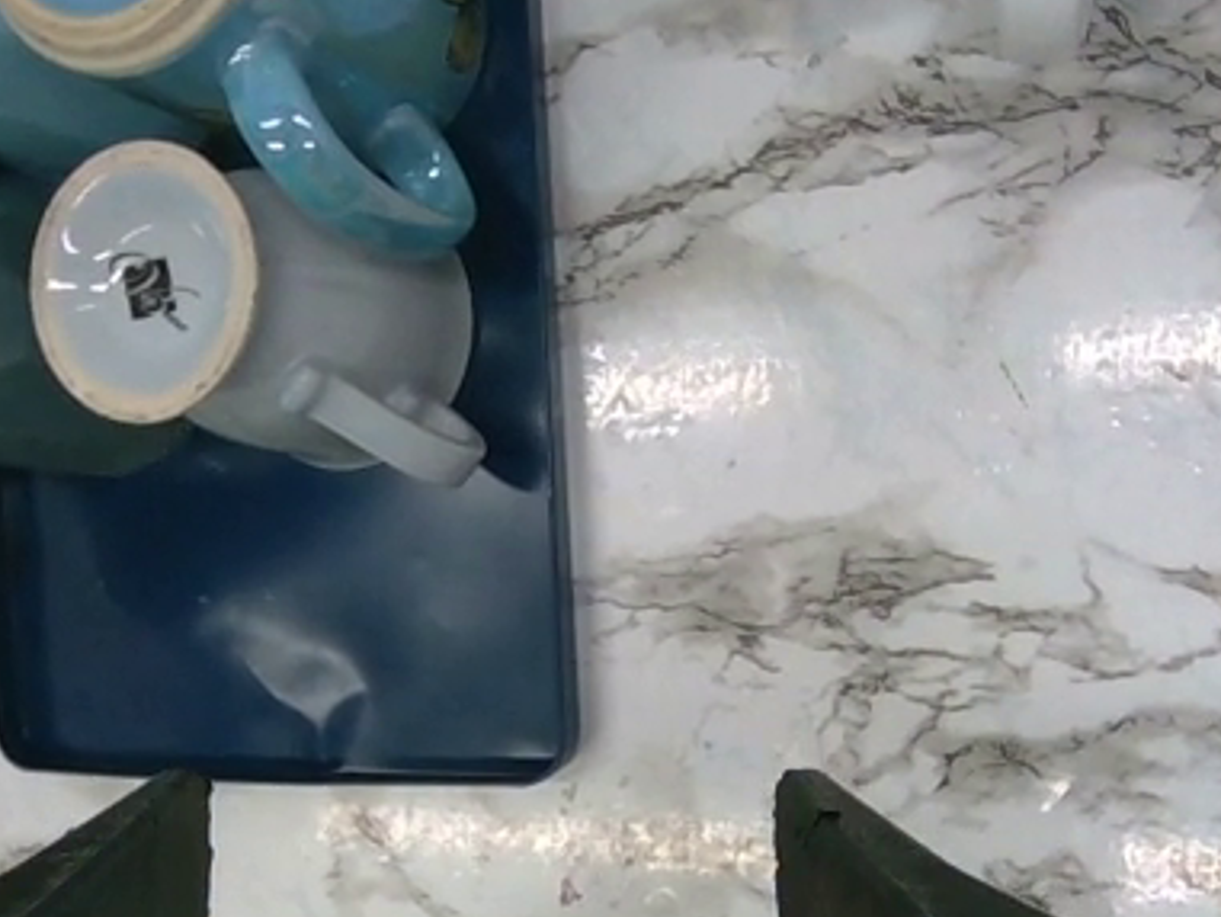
To head to the blue tray @ (229,610), should the mug @ (193,296) move down or up in the image?
Down
answer left or right: which way must the blue tray @ (229,610) move to be horizontally centred in the image?
Right
Which way across the photo must the blue tray @ (229,610) be dragged so that it reaches the small handle @ (415,216)? Answer right or left.
Right
How far should the mug @ (193,296) move left/right, up/down and forward/back, in the camera's frame, to reach where the small handle @ (415,216) is? In cm, please.
5.2 centimetres right, 2.3 centimetres up, 1.2 centimetres forward
Does the mug @ (193,296) come in narrower than 3 centimetres? Reply YES or NO.
NO
